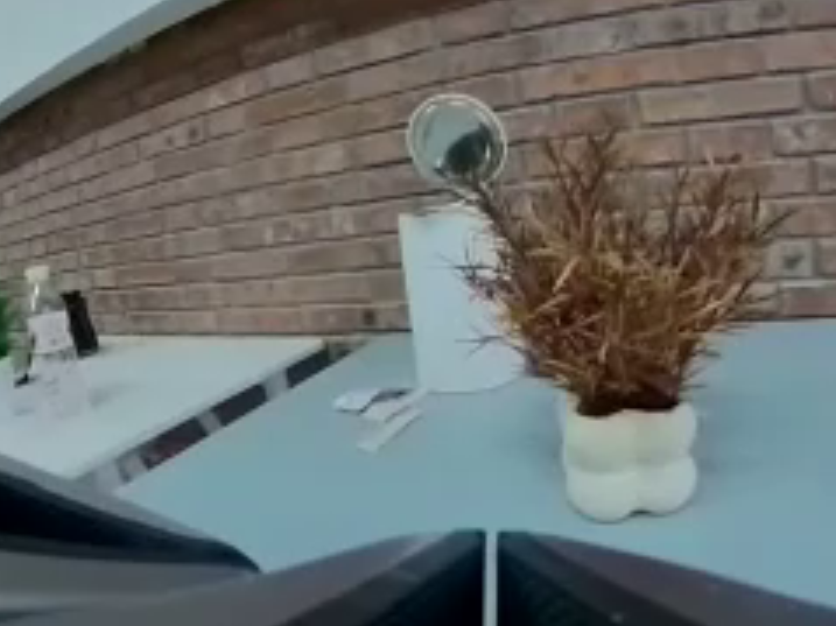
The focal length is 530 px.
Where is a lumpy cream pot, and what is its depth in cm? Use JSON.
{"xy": [631, 463], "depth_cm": 33.3}
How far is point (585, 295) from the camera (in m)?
0.308
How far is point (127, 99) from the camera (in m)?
1.106
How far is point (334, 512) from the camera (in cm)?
40.0
